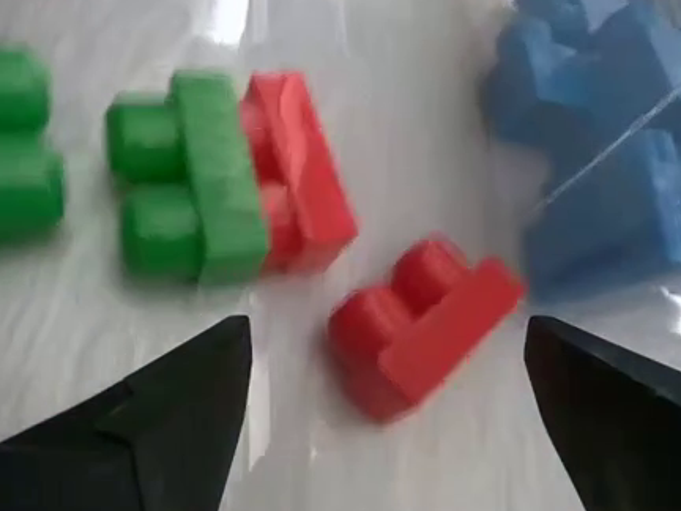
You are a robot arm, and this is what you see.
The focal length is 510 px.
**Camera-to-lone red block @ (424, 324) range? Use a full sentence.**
Measured from the camera, the lone red block @ (424, 324) is 15.5 centimetres away.

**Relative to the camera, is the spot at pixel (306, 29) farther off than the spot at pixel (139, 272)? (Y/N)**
Y

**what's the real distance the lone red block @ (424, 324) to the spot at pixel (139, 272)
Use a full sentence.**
The distance from the lone red block @ (424, 324) to the spot at pixel (139, 272) is 8.5 centimetres.

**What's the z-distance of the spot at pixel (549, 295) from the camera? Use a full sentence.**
The spot at pixel (549, 295) has a depth from the camera of 20.4 centimetres.

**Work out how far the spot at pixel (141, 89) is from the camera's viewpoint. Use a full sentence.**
Seen from the camera, the spot at pixel (141, 89) lies at a depth of 18.8 centimetres.

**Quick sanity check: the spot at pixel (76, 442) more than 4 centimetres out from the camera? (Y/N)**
Y

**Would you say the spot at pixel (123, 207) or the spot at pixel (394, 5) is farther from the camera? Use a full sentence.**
Of the spot at pixel (123, 207) and the spot at pixel (394, 5), the more remote from the camera is the spot at pixel (394, 5).

